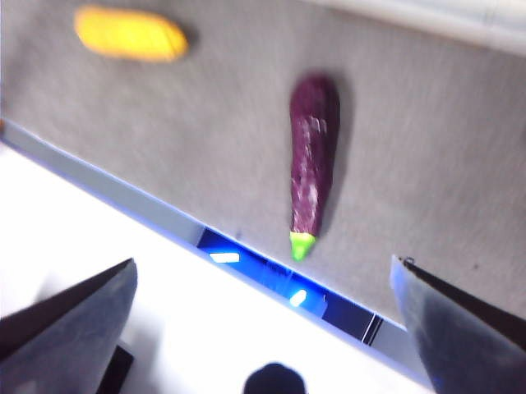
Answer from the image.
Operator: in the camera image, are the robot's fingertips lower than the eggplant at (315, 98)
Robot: yes
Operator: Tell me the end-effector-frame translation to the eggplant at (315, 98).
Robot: right 39 mm; up 36 mm; forward 205 mm
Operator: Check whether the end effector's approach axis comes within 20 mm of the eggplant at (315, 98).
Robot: no
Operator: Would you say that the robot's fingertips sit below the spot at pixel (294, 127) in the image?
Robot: yes
